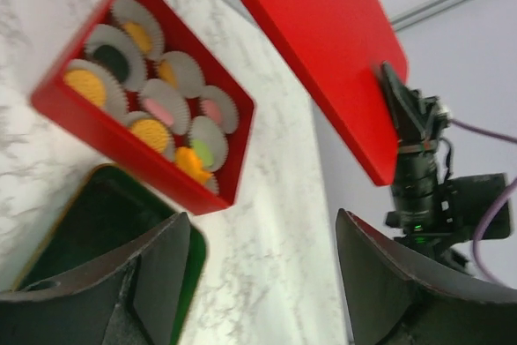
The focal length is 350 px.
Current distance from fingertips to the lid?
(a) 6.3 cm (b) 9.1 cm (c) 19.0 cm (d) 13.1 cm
(c)
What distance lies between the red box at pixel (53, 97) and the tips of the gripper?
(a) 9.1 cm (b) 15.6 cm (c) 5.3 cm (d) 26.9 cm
(d)
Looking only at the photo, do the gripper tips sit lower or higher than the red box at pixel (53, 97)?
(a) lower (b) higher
(a)
